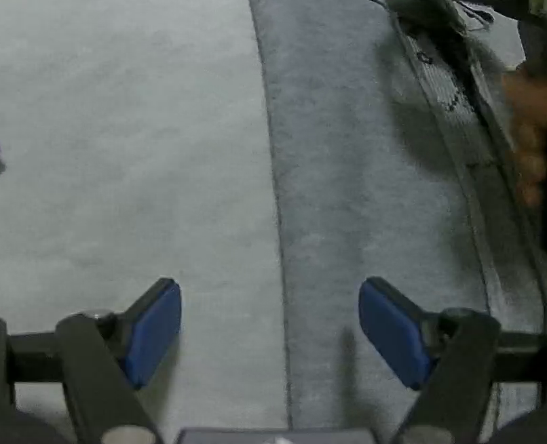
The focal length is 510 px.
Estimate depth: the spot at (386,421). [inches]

Approx. 6.8 inches

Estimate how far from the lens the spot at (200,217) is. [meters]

Approx. 0.205 meters

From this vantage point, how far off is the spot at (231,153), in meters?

Approx. 0.227 meters

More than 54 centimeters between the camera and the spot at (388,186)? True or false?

False

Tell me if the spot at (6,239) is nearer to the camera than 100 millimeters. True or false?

False

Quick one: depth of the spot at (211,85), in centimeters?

Approx. 24.3 centimeters

